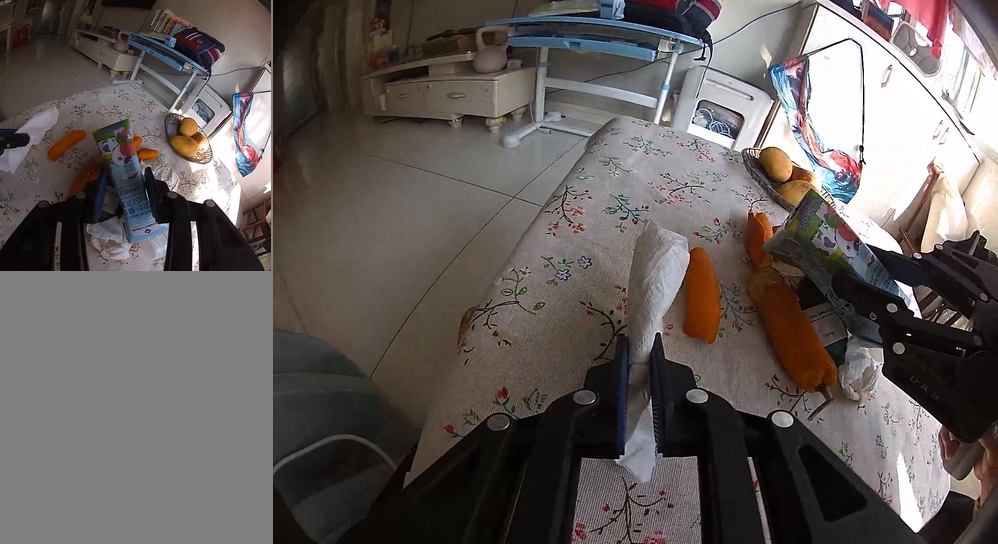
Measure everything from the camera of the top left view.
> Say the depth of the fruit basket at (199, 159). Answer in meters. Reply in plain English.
The distance between the lens and the fruit basket at (199, 159) is 0.254 m.
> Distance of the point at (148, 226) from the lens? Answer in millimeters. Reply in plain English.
The point at (148, 226) has a depth from the camera of 88 mm.
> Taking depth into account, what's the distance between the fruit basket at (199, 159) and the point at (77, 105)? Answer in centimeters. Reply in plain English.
In the real scene, the fruit basket at (199, 159) and the point at (77, 105) are separated by 28.2 cm, point to point.
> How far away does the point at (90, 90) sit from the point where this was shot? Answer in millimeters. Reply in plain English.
The camera is separated from the point at (90, 90) by 281 mm.
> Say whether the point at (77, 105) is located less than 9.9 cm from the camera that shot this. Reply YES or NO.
NO
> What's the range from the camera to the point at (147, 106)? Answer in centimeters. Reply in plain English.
In this image, the depth of the point at (147, 106) is roughly 32.9 cm.
